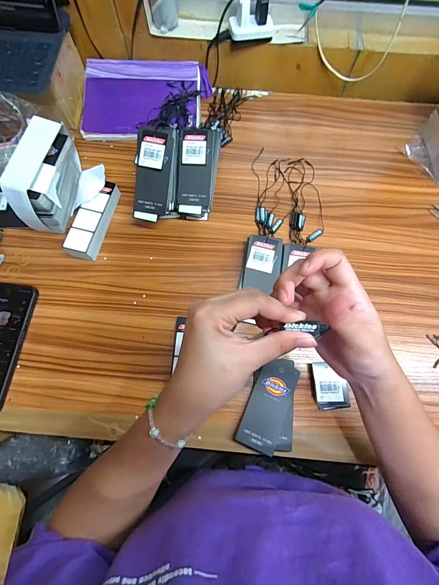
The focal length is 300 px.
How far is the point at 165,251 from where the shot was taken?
45.5 cm

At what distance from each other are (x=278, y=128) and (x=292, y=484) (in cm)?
55.1

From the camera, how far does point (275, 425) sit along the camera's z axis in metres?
0.377

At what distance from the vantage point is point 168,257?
45.3cm

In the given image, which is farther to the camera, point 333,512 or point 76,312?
point 76,312

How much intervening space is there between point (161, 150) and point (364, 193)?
1.097ft

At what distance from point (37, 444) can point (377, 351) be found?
0.569m

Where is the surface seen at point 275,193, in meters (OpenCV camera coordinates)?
(0.092, -0.164, 0.483)

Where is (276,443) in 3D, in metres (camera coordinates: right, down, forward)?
(0.070, 0.185, 0.371)

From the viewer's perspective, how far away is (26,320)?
414 mm

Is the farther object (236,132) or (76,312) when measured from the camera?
(236,132)

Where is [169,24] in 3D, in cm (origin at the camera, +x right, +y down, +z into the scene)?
(-8.5, -44.9, 47.8)

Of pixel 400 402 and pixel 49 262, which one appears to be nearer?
pixel 400 402

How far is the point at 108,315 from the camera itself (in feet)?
1.392

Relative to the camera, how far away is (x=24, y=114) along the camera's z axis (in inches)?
15.59

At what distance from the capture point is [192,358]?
0.700ft

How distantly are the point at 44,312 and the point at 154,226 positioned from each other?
7.95 inches

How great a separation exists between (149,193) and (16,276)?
0.231m

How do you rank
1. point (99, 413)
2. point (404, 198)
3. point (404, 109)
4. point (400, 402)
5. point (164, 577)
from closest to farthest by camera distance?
point (164, 577)
point (400, 402)
point (99, 413)
point (404, 198)
point (404, 109)

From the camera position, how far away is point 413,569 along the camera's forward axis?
0.716 ft

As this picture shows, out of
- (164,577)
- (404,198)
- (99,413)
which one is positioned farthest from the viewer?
(404,198)

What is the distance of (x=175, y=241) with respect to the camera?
1.509 feet

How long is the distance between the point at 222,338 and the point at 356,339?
0.099 metres
